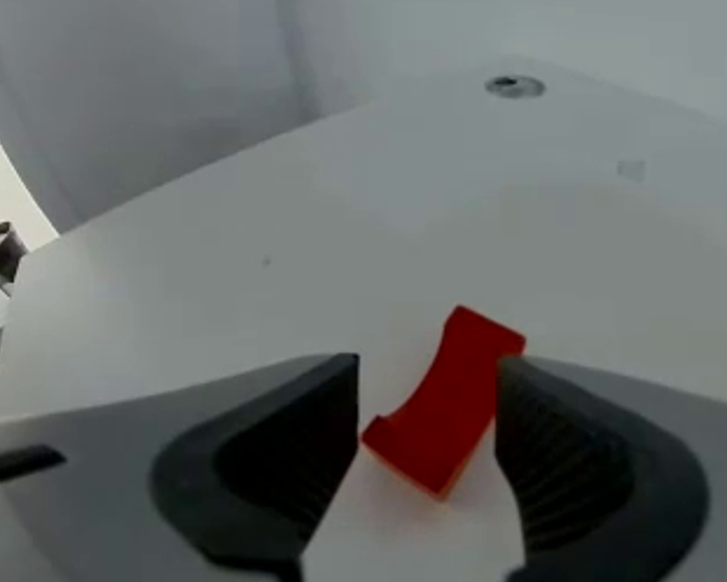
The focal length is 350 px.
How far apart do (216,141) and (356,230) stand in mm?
1178

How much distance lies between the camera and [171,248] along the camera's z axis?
0.817 feet

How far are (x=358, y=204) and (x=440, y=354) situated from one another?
0.449 ft

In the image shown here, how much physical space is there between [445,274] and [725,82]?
0.340 metres

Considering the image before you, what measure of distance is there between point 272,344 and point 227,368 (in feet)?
0.083

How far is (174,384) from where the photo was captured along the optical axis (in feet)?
0.599

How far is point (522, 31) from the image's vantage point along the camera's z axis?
0.348m

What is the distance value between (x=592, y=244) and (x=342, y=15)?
846 millimetres

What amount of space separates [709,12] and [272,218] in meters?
0.429

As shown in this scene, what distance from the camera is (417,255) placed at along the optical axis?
0.203 m

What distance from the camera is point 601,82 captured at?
0.296m

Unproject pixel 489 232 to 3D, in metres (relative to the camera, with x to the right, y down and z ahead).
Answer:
(0.076, -0.033, 0.202)

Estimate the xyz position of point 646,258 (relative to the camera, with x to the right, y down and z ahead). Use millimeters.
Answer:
(158, -9, 163)

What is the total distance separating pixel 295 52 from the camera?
1071 millimetres

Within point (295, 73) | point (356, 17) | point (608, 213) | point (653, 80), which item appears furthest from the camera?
point (295, 73)

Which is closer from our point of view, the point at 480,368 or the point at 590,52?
the point at 480,368

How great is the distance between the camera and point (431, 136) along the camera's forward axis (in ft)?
0.930

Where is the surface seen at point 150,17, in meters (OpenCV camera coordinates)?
(-0.696, -0.762, 0.805)

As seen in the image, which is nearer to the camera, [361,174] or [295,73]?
[361,174]

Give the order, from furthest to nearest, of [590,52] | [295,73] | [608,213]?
[295,73]
[590,52]
[608,213]

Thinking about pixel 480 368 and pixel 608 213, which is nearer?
pixel 480 368

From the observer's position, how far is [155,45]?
868 millimetres

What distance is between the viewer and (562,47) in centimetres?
31.7
